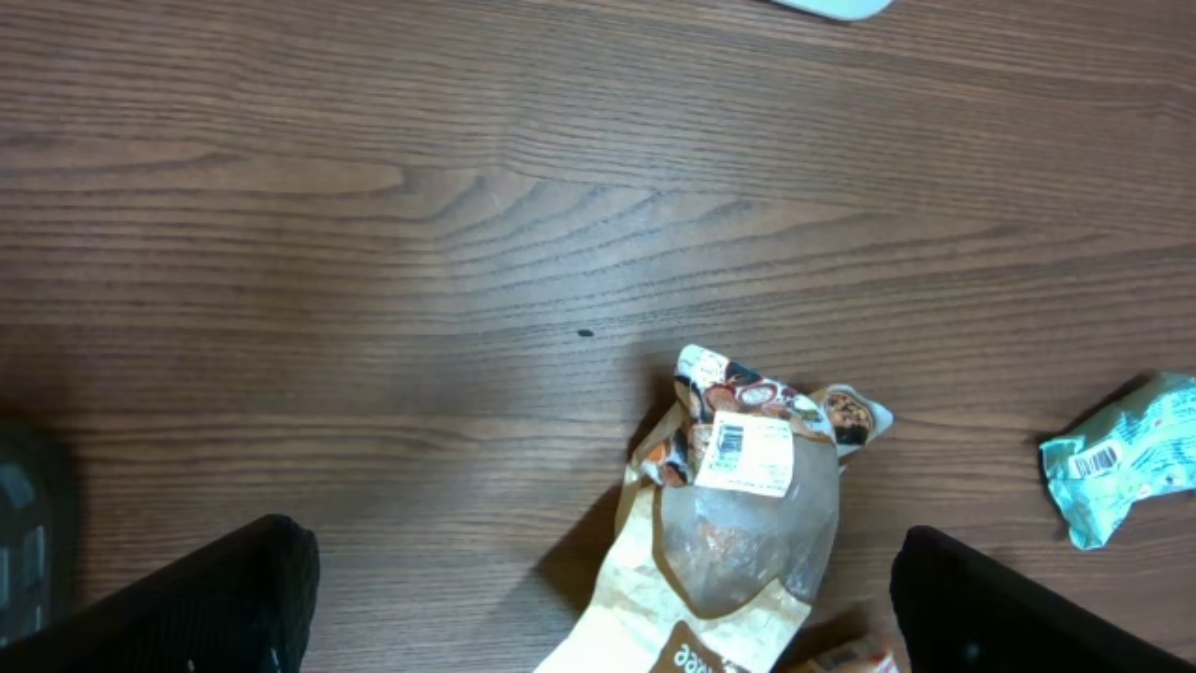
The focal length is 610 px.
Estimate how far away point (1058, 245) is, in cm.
39.1
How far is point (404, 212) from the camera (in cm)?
29.8
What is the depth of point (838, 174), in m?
0.352
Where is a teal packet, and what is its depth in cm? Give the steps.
Pixel: (1124, 460)
Edge pixels: (1103, 408), (1154, 495)
Size in pixels = sqrt((1154 - 1103)^2 + (495 - 408)^2) = 101 px
Actual size ≈ 6.2 cm
Distance from the camera = focal length * actual size / size in pixels = 610 * 6.2 / 101 = 37.4 cm
